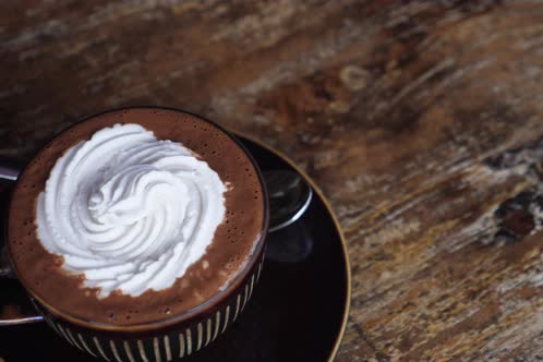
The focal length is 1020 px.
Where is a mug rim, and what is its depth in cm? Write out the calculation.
Pixel: (197, 309)
Edge pixels: (58, 315), (261, 176)
Span in the image = √((261 - 58)² + (315 - 176)²) = 246 px
Physical span ≈ 7.9 cm
Distance = focal length · physical span / span in the image = 1020 · 7.9 / 246 = 32.8 cm
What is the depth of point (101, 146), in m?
0.35
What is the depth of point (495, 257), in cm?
40.9
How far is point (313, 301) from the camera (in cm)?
37.4
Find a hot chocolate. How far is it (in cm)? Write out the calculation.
Pixel: (134, 217)
Edge pixels: (10, 248), (261, 186)
Span in the image = √((261 - 10)² + (248 - 186)²) = 259 px
Physical span ≈ 8.5 cm
Distance = focal length · physical span / span in the image = 1020 · 8.5 / 259 = 33.5 cm
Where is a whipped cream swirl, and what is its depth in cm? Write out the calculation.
Pixel: (129, 209)
Edge pixels: (37, 218), (222, 203)
Span in the image = √((222 - 37)² + (218 - 203)²) = 186 px
Physical span ≈ 6.1 cm
Distance = focal length · physical span / span in the image = 1020 · 6.1 / 186 = 33.5 cm
